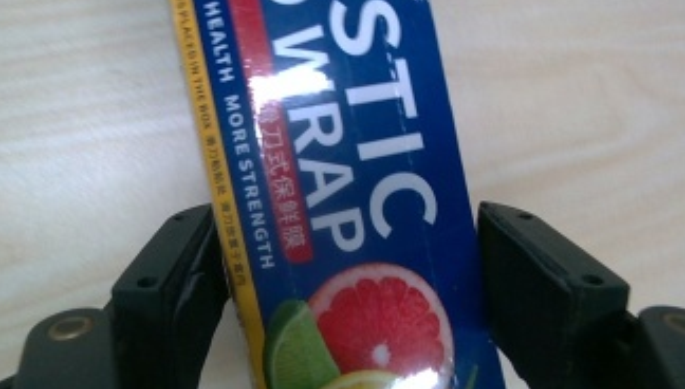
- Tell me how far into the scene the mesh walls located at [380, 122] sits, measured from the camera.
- I can't find the mesh walls in this picture.
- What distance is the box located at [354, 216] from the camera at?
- Approx. 3.3 inches
